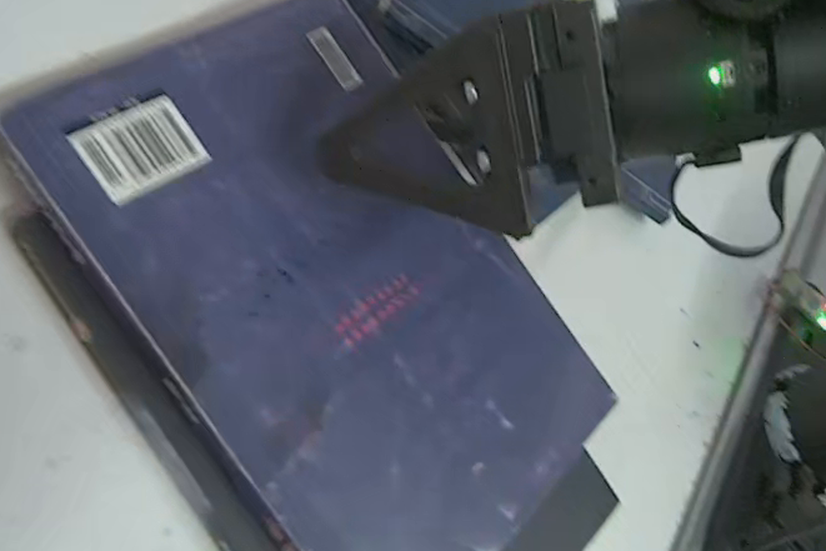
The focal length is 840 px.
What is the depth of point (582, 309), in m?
0.43
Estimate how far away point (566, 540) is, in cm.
35.3
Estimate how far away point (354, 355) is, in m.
0.31
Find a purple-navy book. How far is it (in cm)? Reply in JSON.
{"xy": [353, 367], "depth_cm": 30.6}
